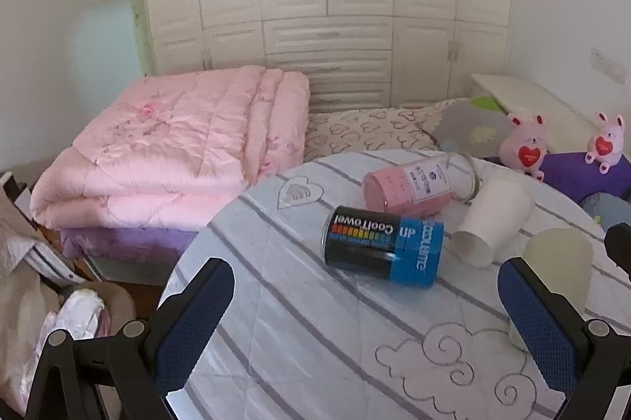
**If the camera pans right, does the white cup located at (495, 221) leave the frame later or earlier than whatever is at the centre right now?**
later

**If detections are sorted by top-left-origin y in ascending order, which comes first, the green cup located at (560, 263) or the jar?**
the jar

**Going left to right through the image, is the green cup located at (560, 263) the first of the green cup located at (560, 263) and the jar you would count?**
no

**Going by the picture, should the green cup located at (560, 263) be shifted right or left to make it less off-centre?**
left

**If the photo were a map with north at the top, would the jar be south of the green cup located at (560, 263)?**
no

